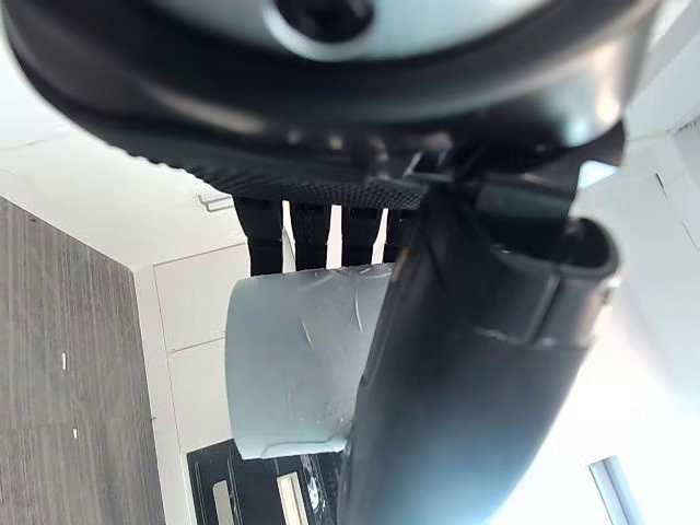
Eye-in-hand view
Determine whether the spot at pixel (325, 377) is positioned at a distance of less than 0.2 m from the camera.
yes
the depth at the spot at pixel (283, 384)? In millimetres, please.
The depth is 108 mm.
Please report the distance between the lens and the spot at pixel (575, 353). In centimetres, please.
I'd say 5.5 cm.
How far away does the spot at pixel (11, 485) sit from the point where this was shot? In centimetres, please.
Maybe 74.5 cm.
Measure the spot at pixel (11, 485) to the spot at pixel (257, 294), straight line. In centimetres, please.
It's about 110.9 cm.
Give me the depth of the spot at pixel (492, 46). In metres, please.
That's 0.046 m.
